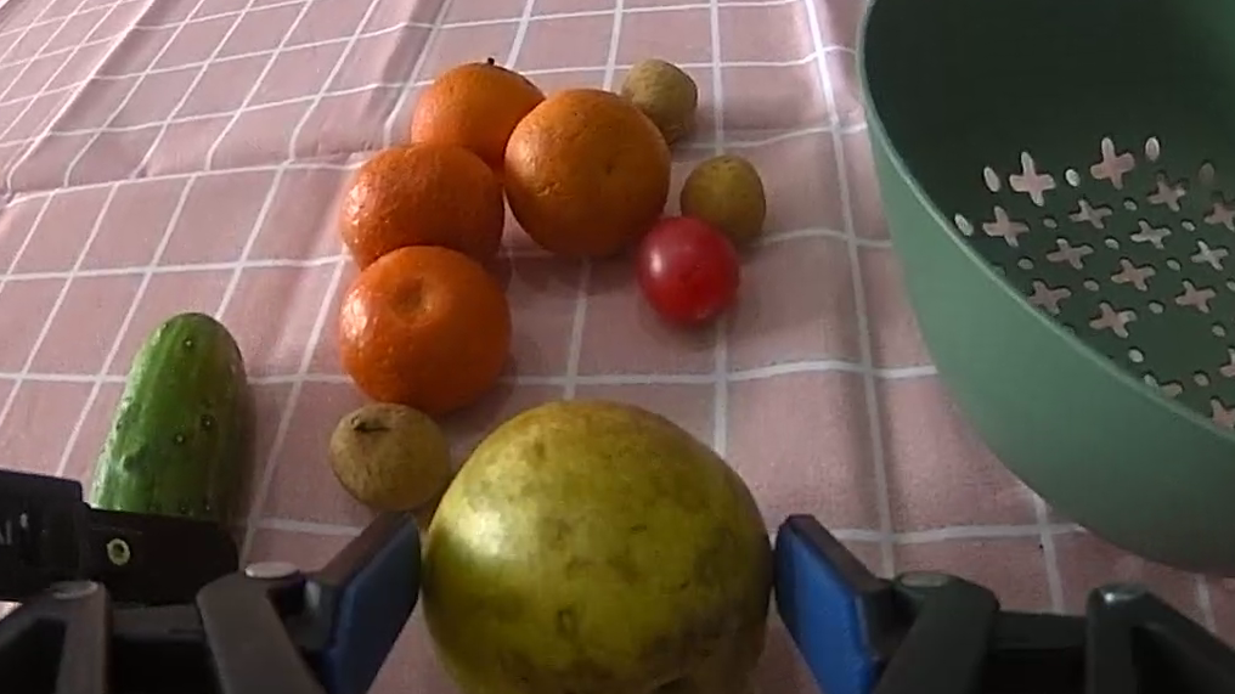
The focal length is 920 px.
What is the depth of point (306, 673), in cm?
7.3
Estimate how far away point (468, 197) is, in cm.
24.0
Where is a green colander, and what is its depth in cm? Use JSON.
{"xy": [1222, 254], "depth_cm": 23.3}
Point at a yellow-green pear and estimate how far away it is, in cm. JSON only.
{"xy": [597, 587], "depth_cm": 11.1}
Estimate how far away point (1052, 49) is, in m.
0.239
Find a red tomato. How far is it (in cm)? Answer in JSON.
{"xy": [686, 267], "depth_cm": 23.2}
